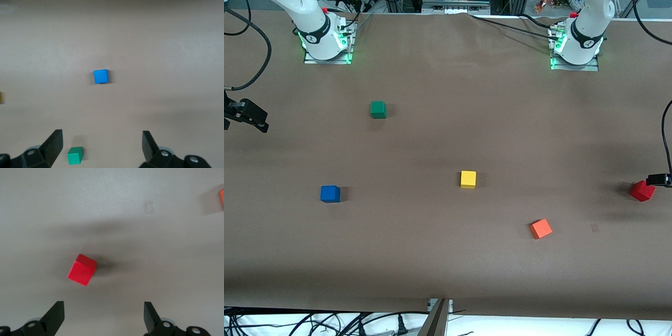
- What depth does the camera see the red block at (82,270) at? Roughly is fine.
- 306 millimeters
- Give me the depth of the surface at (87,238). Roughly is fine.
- 337 millimeters
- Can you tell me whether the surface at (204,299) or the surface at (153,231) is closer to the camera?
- The surface at (153,231)
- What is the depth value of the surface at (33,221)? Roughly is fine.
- 317 millimeters
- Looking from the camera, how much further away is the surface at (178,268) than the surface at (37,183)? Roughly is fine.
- 82 millimeters
